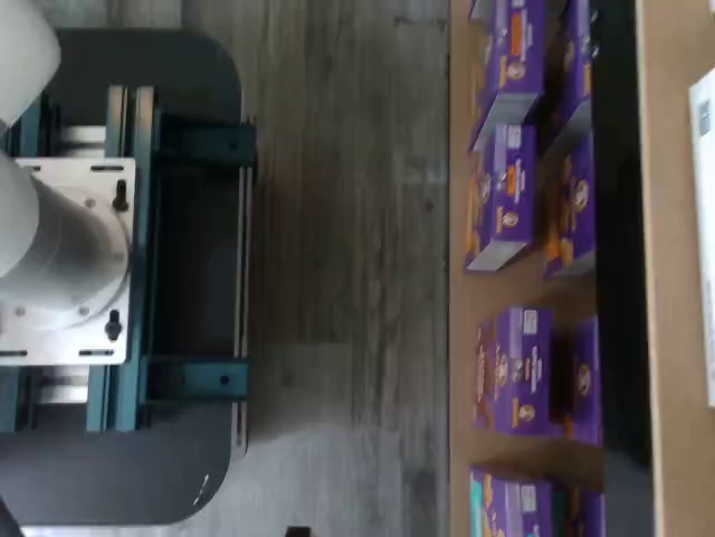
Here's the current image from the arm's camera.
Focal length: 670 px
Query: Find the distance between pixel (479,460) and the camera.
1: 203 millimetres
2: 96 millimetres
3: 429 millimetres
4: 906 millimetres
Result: 4
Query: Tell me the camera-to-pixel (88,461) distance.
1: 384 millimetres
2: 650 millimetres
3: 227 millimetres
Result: 2
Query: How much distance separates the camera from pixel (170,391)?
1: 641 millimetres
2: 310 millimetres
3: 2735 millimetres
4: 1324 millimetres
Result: 1
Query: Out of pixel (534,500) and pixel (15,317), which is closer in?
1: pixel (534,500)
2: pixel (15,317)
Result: 2
